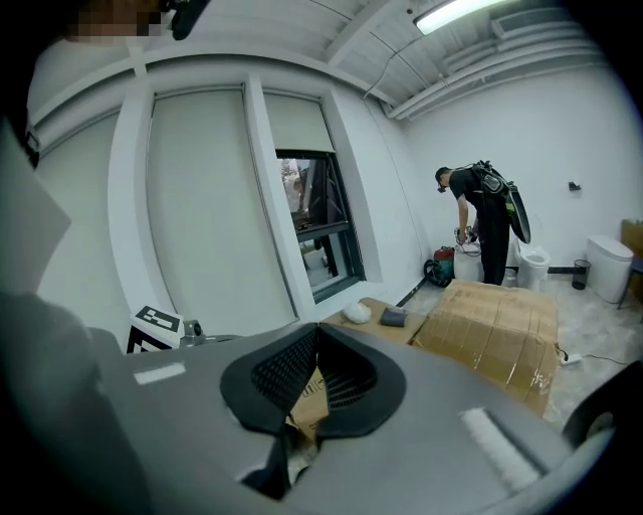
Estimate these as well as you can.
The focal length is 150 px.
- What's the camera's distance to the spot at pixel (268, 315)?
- 1.065 m or so.
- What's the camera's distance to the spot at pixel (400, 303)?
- 1.598 m or so.
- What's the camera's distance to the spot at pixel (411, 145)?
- 1.951 m or so.
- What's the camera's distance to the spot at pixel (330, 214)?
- 1.702 m or so.
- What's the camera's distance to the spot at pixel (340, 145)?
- 1.351 m or so.
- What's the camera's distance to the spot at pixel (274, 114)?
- 1.084 m or so.
